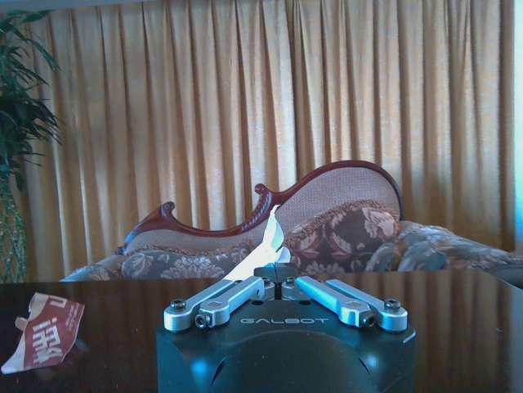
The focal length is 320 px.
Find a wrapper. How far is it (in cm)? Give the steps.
Location: (44, 332)
Edges: (33, 369), (57, 296)
Apparent size = √((57 - 33)² + (369 - 296)²) = 77 px
Real size ≈ 10.3 cm
Depth = focal length · real size / apparent size = 320 · 10.3 / 77 = 42.8 cm
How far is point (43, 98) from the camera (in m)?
2.460
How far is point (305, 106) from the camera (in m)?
2.376
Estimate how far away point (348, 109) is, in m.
2.371
